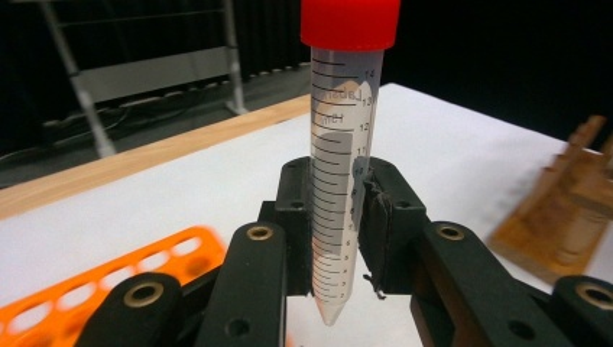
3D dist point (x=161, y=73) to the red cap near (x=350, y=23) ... 1764 millimetres
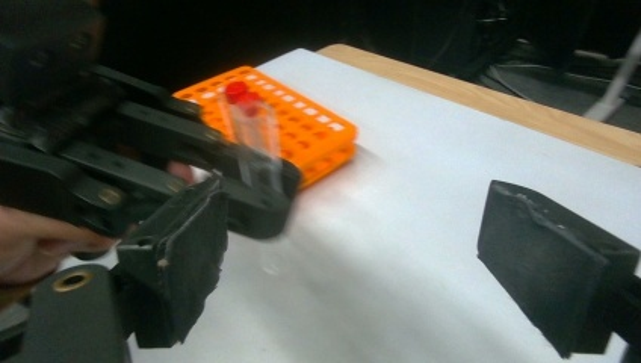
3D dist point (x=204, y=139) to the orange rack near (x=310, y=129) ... 208 millimetres
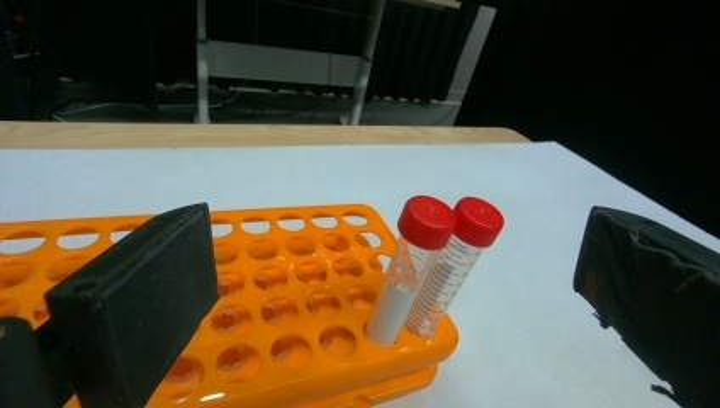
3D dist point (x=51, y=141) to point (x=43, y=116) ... 1384 millimetres
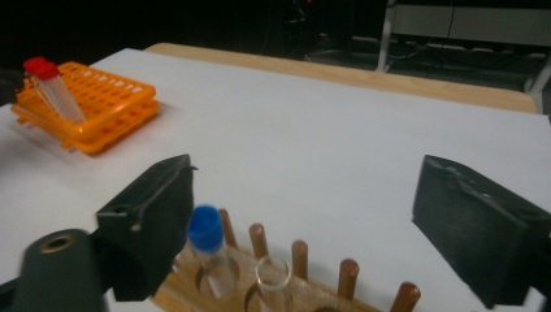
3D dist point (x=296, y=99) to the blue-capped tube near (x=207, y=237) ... 337 millimetres
